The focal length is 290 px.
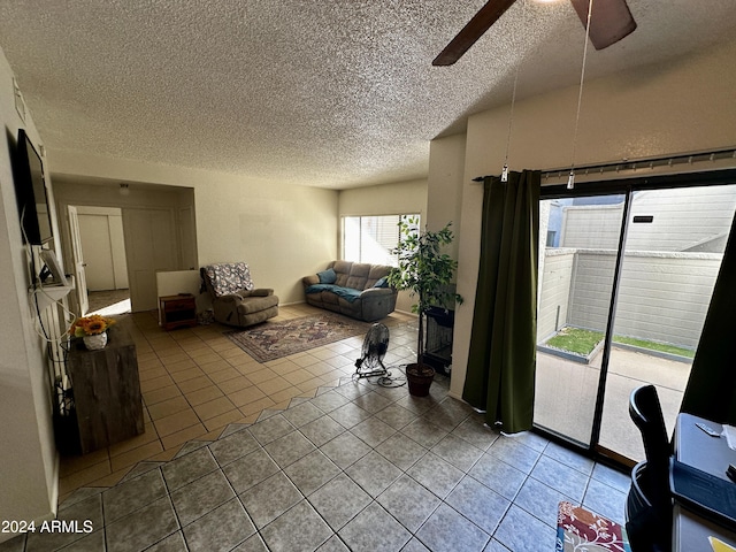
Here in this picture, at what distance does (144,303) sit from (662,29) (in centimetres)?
752

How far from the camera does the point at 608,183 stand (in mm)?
1878

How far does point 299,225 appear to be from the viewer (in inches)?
251

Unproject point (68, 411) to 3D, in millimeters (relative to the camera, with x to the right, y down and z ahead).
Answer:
(-2286, 1031, 2191)

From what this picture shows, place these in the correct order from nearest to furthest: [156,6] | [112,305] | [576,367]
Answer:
[156,6] → [576,367] → [112,305]

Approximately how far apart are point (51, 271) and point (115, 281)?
7.38 metres

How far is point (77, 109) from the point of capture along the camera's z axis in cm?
255

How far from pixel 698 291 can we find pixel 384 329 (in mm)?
2360

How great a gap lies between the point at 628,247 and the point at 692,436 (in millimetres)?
1168

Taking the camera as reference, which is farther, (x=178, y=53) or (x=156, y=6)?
(x=178, y=53)

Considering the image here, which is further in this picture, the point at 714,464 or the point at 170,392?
the point at 170,392

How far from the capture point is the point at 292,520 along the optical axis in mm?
1602

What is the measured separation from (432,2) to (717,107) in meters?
1.59

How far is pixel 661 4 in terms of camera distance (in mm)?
1271

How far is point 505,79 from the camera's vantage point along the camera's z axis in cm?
194

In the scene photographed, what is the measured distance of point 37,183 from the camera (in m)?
2.01

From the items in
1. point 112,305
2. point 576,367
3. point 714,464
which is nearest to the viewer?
point 714,464

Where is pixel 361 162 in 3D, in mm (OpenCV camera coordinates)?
(-93, -1668, 4230)

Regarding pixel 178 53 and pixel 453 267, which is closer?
pixel 178 53

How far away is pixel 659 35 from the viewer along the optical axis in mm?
1460

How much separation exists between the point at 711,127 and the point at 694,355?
129cm

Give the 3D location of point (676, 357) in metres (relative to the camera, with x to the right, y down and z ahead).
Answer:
(2.02, 0.53, 1.88)

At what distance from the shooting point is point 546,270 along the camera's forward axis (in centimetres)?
238
